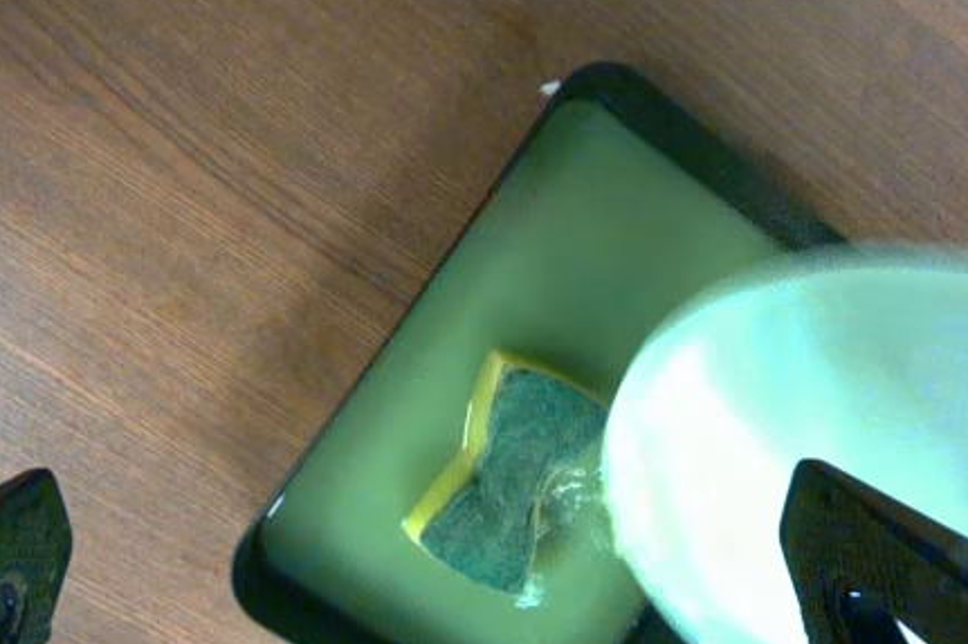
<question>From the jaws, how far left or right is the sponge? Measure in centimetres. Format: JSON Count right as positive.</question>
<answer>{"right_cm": 2.6}</answer>
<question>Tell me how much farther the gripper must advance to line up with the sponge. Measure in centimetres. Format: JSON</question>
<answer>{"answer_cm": 16.3}</answer>
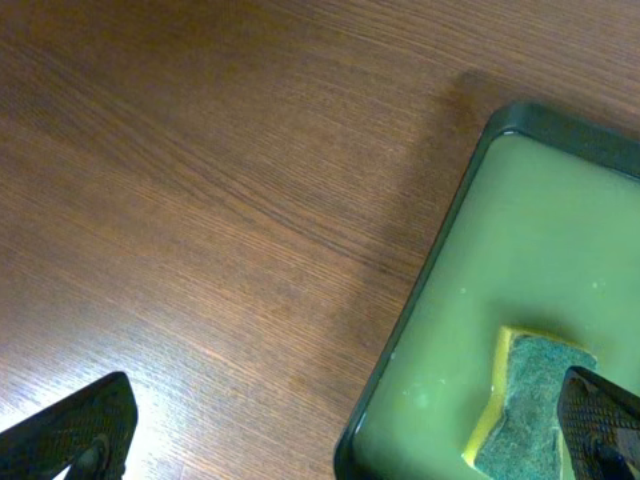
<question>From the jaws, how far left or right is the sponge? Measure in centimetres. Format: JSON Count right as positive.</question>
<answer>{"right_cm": 10.0}</answer>
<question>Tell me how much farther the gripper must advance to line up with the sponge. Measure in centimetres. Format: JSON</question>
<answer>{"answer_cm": 10.7}</answer>
